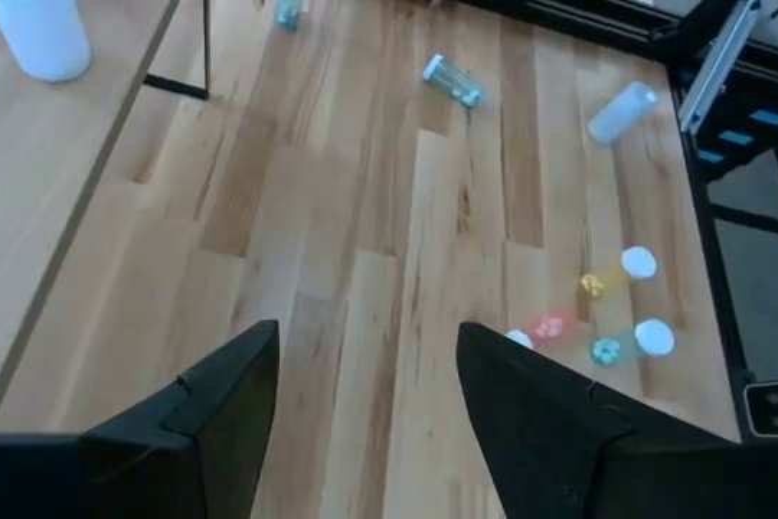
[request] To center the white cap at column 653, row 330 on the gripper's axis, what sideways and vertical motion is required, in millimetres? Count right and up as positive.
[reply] [232, -113]
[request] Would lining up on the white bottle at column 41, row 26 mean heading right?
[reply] Nope
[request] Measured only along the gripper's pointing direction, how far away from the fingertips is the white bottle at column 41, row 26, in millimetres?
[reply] 132
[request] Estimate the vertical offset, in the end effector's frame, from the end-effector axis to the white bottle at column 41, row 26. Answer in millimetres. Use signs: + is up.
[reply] 84
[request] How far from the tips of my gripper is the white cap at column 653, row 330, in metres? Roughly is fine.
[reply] 0.34
